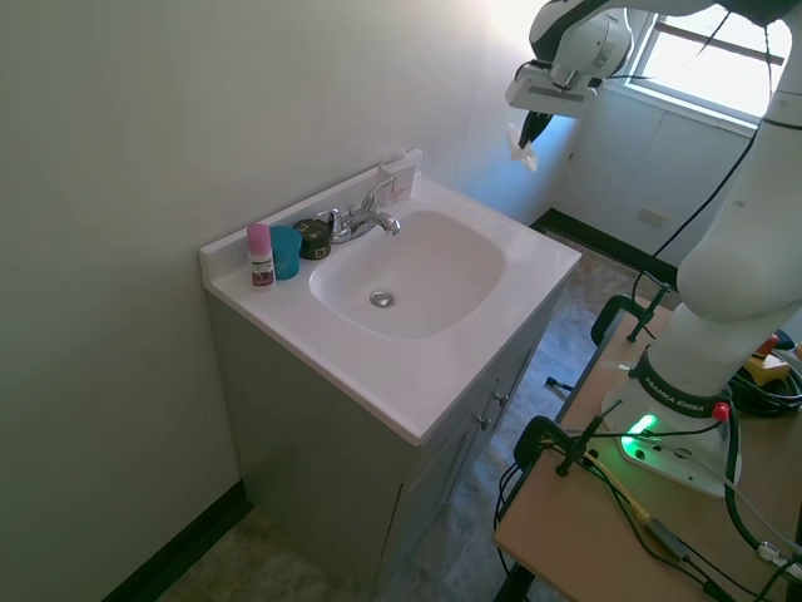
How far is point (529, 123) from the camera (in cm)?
111.5
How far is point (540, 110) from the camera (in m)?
1.077
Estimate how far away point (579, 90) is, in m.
1.044
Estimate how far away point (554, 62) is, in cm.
89.7
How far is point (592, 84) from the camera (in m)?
1.033
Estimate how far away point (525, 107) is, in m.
1.060
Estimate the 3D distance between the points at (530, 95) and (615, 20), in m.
0.206
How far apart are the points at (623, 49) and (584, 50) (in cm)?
7.0
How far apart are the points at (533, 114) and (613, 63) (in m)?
0.223
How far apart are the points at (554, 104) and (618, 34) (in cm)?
21.3
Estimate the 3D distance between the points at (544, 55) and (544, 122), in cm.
24.0
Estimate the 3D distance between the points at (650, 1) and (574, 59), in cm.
18.6
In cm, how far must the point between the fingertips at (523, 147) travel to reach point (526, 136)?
3.9
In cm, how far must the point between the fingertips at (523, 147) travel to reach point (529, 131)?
5.2
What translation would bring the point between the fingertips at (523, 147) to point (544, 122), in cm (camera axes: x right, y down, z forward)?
3.4, -3.9, -5.7
